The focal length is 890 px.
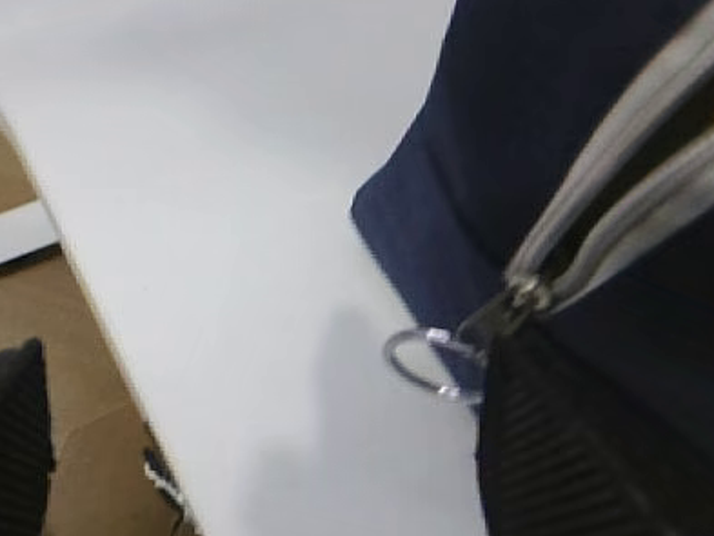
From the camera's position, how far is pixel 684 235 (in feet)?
0.466

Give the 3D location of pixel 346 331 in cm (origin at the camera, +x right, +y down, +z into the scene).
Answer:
(-0.4, 2.0, 28.4)

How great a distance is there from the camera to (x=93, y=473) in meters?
1.004

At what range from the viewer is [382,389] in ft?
0.911

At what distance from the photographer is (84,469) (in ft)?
3.295

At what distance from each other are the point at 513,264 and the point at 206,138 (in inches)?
5.83

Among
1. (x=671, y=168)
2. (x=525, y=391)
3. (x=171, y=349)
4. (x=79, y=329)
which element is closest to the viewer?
(x=525, y=391)

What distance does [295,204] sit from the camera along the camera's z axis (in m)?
0.301

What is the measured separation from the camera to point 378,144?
1.047 feet

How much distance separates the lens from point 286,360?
0.276m

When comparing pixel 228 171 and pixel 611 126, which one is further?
pixel 228 171

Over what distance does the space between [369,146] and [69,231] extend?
109mm

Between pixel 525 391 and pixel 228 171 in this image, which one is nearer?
pixel 525 391

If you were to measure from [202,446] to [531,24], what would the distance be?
156 millimetres

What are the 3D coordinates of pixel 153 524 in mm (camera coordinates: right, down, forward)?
(-226, 284, 994)

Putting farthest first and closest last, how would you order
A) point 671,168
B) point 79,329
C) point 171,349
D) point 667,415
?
point 79,329 > point 171,349 > point 667,415 > point 671,168

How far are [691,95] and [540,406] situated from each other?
0.221ft

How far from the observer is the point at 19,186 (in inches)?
44.34

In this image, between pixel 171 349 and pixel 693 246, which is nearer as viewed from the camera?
pixel 693 246

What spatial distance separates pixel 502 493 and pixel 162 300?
179 mm

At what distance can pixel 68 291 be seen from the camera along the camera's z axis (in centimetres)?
108.7

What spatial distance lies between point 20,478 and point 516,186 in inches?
4.50

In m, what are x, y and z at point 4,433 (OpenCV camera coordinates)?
(-0.039, 0.019, 0.098)
